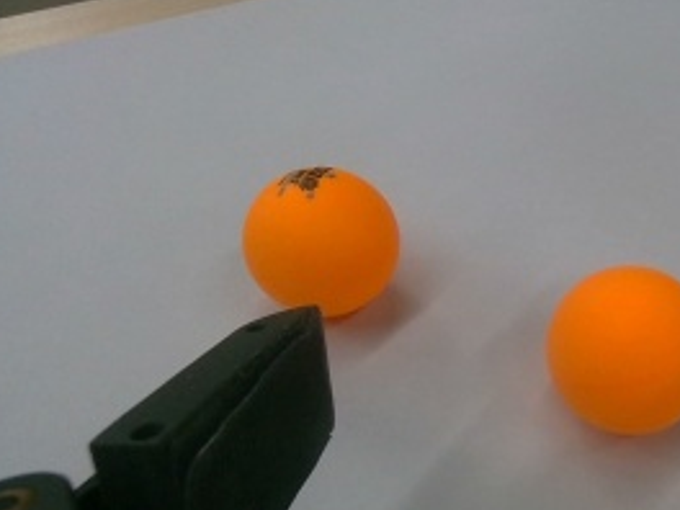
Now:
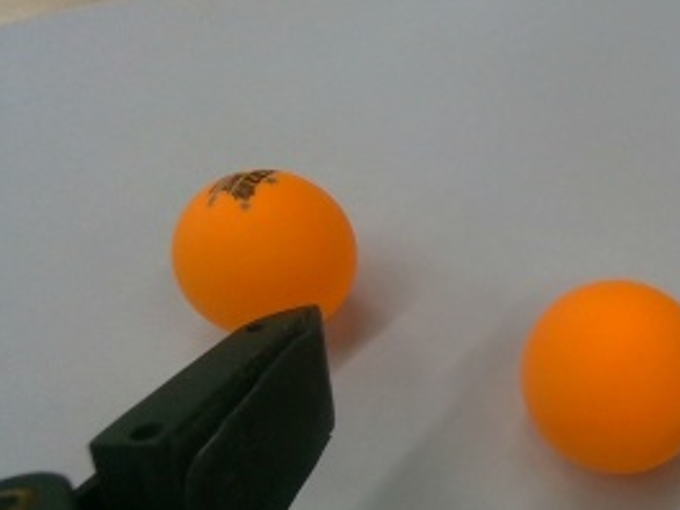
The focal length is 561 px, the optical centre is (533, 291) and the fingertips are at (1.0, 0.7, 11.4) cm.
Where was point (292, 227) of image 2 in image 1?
[348, 216]
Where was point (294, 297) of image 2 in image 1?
[342, 281]
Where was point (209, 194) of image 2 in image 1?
[279, 185]
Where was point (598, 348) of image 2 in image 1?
[615, 324]
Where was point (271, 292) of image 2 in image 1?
[325, 275]
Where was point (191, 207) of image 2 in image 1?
[264, 195]
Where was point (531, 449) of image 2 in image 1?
[552, 420]
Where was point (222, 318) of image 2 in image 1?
[284, 296]
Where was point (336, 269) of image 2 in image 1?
[380, 256]
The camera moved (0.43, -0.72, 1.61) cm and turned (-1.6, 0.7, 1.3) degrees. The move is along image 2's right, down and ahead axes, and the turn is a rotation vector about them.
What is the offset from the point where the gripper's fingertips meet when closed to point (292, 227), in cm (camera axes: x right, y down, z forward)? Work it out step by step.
Same point in image 1: (348, 216)
Lens distortion: small
Corrected for the turn = (348, 216) rotated by (1.6, -0.7, -1.3) degrees = (338, 204)
Disparity in x = 338 − 292 = 46 px
Pixels from centre = 338 − 533 = -195 px
Depth = (focal length × move right − pixels from centre × move ahead) ÷ disparity = (561 × 0.43 − (-195) × 1.61) ÷ 46 = (241.23 − (-313.95)) ÷ 46 = 555.18 ÷ 46 = 12.1 cm
Right of the camera = (x − centre x) × depth ÷ focal length = (292 − 533) × 12.1 ÷ 561 = -5.2 cm
Down from the camera = (y − centre y) × depth ÷ focal length = (227 − 291) × 12.1 ÷ 561 = -1.4 cm
From the fingertips = (right, down, depth) − fingertips = (-5.2, -1.4, 12.1) − (1.0, 0.7, 11.4) = (-6.2, -2.1, 0.7) cm
If I closed now, would that point be between the fingertips? no
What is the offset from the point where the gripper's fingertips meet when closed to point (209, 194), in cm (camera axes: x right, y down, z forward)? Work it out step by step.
Same point in image 1: (279, 185)
Lens distortion: small
Corrected for the turn = (279, 185) rotated by (1.6, -0.7, -1.3) degrees = (267, 174)
Disparity in x = 267 − 209 = 58 px
Pixels from centre = 267 − 533 = -266 px
Depth = (focal length × move right − pixels from centre × move ahead) ÷ disparity = (561 × 0.43 − (-266) × 1.61) ÷ 58 = (241.23 − (-428.26)) ÷ 58 = 669.49 ÷ 58 = 11.5 cm
Right of the camera = (x − centre x) × depth ÷ focal length = (209 − 533) × 11.5 ÷ 561 = -6.6 cm
Down from the camera = (y − centre y) × depth ÷ focal length = (194 − 291) × 11.5 ÷ 561 = -2.0 cm
From the fingertips = (right, down, depth) − fingertips = (-6.6, -2.0, 11.5) − (1.0, 0.7, 11.4) = (-7.6, -2.7, 0.1) cm
If I closed now, would that point be between the fingertips? no
